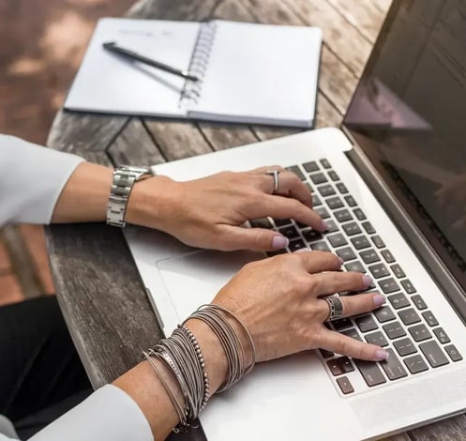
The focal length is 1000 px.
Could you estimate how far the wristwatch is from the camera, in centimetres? 106.6
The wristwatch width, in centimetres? 2.0
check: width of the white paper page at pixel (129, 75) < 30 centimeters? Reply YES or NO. YES
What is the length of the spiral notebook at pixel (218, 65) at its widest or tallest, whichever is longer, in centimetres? 28.5
